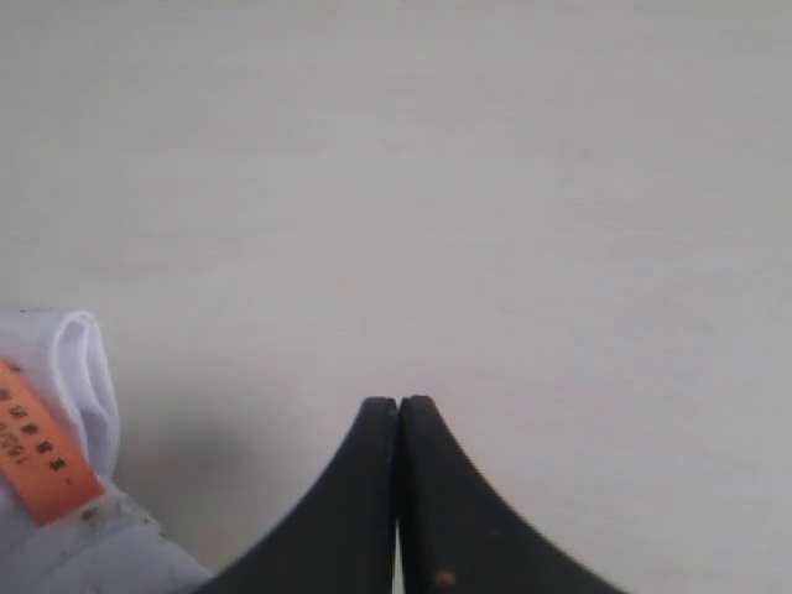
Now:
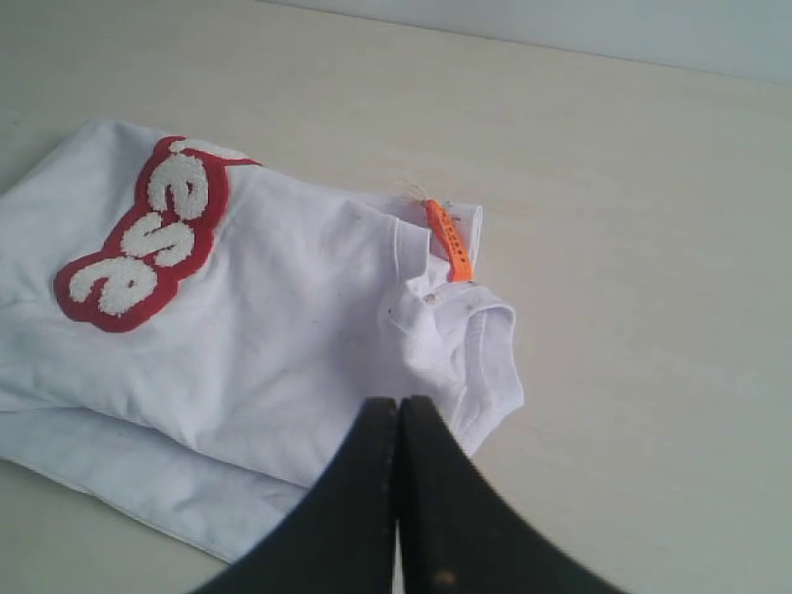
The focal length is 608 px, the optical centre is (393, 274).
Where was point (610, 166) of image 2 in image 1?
[349, 83]
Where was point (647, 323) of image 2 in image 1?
hidden
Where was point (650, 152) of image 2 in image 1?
[426, 27]
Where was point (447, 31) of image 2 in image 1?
out of view
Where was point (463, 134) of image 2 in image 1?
[32, 66]
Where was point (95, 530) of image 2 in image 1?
out of view
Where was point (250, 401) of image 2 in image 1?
out of view
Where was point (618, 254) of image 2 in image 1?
[384, 326]
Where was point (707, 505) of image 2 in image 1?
out of view
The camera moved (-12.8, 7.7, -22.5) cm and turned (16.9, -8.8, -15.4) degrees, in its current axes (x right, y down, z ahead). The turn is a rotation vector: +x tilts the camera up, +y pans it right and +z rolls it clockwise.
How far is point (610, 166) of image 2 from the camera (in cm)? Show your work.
Same point in image 1: (349, 83)
Lens distortion: small
Without the rotation = (349, 83) rotated by (-16.9, 8.8, 15.4) degrees = (469, 274)
Parallax in x = 469 − 610 = -141 px
Pixels from centre = 469 − 393 = 76 px
Depth = (focal length × move right − pixels from centre × move ahead) / parallax = (608 × (-12.8) − 76 × (-22.5)) / (-141) = (-7782.4 − (-1710)) / (-141) = -6072.4 / (-141) = 43.1 cm
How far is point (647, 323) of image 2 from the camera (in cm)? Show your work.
Same point in image 1: hidden, so can't triangulate
Depth ≈ 34.7 cm
